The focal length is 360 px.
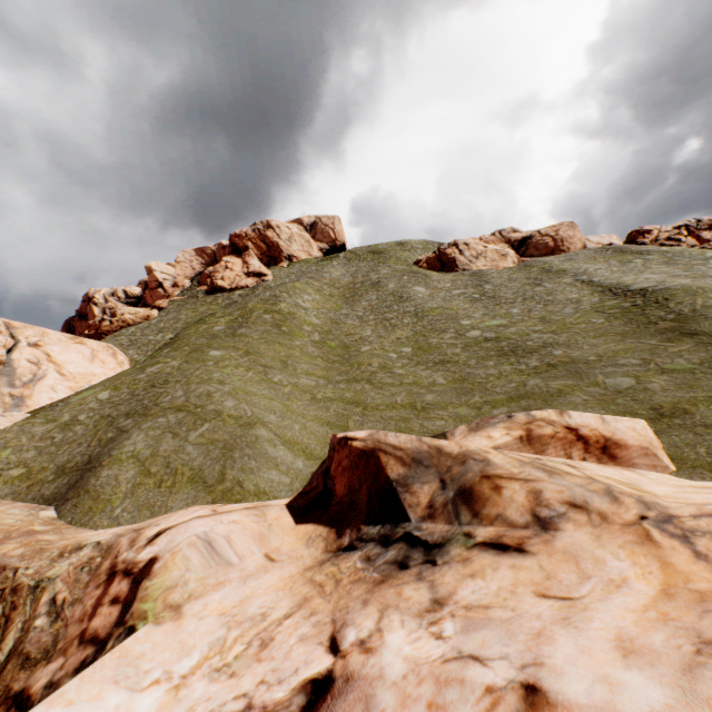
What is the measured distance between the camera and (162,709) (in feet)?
16.0

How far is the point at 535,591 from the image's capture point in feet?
18.0

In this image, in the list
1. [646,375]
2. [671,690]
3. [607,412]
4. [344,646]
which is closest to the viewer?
[671,690]

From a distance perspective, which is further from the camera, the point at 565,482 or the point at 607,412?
the point at 607,412

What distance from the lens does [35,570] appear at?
29.3ft

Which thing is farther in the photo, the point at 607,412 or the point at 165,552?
the point at 607,412

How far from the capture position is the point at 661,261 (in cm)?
3572

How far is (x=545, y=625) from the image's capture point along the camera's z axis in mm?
4523

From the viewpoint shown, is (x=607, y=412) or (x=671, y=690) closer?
(x=671, y=690)

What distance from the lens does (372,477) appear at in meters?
9.98

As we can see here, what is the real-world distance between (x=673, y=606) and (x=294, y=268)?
71.5 meters

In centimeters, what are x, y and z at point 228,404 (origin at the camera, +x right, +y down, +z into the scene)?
(-621, 236, 1736)

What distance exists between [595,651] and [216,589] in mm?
6967

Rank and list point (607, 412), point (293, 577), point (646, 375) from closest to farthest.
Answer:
point (293, 577) < point (607, 412) < point (646, 375)

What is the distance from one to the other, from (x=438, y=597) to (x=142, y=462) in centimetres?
1230

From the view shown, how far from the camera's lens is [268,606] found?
7059 millimetres

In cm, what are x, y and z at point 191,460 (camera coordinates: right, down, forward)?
(-639, 405, 1387)

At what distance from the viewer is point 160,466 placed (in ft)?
44.3

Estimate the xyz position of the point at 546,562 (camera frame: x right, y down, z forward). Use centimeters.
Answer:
(320, 346, 596)

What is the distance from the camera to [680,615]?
4.11 meters

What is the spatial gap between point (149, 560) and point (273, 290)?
3616 centimetres

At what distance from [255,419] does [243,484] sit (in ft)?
13.3

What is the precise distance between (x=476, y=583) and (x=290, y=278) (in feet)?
205
